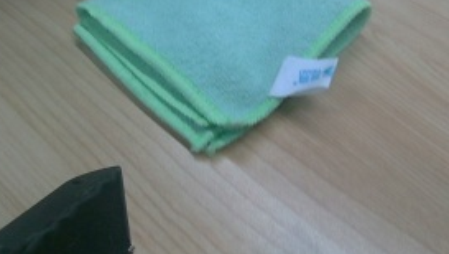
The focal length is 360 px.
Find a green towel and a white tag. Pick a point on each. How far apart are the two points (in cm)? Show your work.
Green towel: pixel (194, 28), depth ≈ 19.6 cm
White tag: pixel (303, 78), depth ≈ 17.7 cm
Difference across the image ≈ 6.6 cm
Depth difference = 19.6 − 17.7 = 1.9 cm
Total distance = √(difference across the image² + depth difference²) = √(6.6² + 1.9²) = 6.9 cm
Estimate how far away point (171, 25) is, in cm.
19.6
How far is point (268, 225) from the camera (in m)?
0.158
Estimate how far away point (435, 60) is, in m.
0.208
